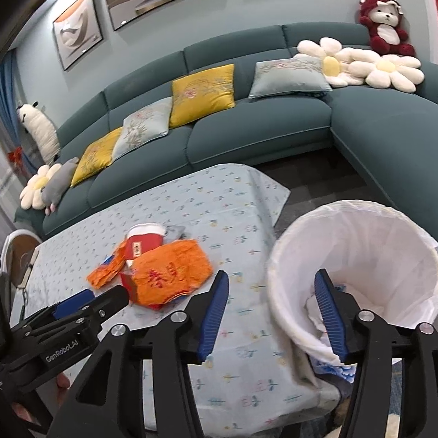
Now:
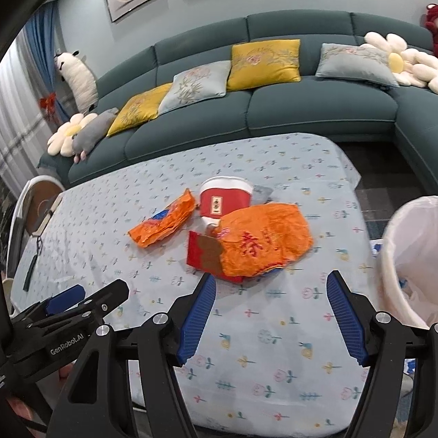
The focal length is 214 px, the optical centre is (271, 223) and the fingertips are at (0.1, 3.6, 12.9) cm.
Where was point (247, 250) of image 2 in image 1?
[154, 284]
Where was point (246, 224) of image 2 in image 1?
[152, 262]
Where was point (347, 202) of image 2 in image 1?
[248, 226]
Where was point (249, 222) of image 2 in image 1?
[155, 260]
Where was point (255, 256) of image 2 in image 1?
[161, 287]
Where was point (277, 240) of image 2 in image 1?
[182, 272]
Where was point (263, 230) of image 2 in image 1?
[168, 265]
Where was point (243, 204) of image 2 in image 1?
[156, 245]
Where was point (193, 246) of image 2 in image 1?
[124, 284]
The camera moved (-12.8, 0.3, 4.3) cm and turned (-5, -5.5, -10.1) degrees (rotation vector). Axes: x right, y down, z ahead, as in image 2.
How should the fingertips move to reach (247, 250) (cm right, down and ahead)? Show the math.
Match in image 1: (154, 284)
Lens distortion: too large to triangulate
Depth ≈ 24.7 cm
Right of the camera = (x - centre x) * depth / focal length = (247 - 271) * 24.7 / 214 = -2.8 cm
Down from the camera = (y - centre y) * depth / focal length = (250 - 223) * 24.7 / 214 = 3.1 cm
Offset = (right, down, depth) - fingertips = (-2.8, 3.1, 24.7) - (0.1, 3.6, 12.9) = (-2.9, -0.5, 11.8) cm
Between the fingers? no
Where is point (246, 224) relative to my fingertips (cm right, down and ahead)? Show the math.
Match in image 1: (152, 262)
Lens distortion: too large to triangulate
Depth ≈ 26.1 cm
Right of the camera = (x - centre x) * depth / focal length = (246 - 271) * 26.1 / 214 = -3.0 cm
Down from the camera = (y - centre y) * depth / focal length = (224 - 223) * 26.1 / 214 = 0.1 cm
Offset = (right, down, depth) - fingertips = (-3.0, 0.1, 26.1) - (0.1, 3.6, 12.9) = (-3.1, -3.5, 13.2) cm
Between the fingers? no
